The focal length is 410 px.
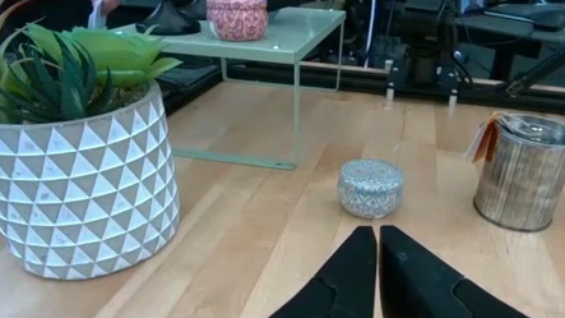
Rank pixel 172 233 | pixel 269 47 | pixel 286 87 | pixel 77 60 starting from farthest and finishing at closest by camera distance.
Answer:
pixel 286 87 > pixel 269 47 > pixel 172 233 > pixel 77 60

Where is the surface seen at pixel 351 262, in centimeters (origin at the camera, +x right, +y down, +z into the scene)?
(1.4, 2.0, 7.9)

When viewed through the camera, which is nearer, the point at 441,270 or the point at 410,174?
the point at 441,270

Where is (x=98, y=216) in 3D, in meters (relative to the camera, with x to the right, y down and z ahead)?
(-0.125, 0.040, 0.300)

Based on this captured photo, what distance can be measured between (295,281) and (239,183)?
16.1cm

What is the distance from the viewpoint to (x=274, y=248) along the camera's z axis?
13.53 inches

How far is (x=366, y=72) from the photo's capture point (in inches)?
29.93

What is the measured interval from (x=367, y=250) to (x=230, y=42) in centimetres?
38.3

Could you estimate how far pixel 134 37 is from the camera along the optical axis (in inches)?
11.89

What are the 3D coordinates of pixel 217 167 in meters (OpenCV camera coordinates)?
(-0.071, 0.010, 0.475)

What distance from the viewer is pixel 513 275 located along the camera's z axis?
304 millimetres

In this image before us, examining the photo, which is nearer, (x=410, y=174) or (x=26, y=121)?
(x=26, y=121)

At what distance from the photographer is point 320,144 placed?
1.737 ft

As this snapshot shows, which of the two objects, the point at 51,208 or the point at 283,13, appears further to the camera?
the point at 283,13

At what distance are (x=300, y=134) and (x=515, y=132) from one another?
0.925ft

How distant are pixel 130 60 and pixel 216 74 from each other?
1.627 feet

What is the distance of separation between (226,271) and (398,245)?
0.829 ft

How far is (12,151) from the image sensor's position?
0.267 meters

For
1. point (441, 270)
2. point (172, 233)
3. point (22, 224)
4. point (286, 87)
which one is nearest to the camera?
point (441, 270)

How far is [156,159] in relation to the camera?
32.1cm

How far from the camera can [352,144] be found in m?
0.528

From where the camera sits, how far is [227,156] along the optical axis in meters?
0.495

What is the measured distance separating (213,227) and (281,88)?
0.413m
